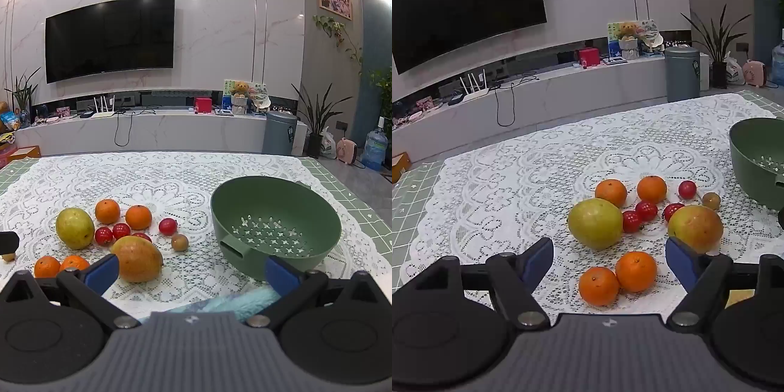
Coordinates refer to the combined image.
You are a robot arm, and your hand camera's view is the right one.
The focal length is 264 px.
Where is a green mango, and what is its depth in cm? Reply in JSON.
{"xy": [595, 223], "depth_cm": 30.8}
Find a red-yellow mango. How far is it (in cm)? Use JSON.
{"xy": [696, 228], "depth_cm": 27.9}
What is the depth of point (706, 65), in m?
1.893
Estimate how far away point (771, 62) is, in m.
2.237
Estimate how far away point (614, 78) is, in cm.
178.1
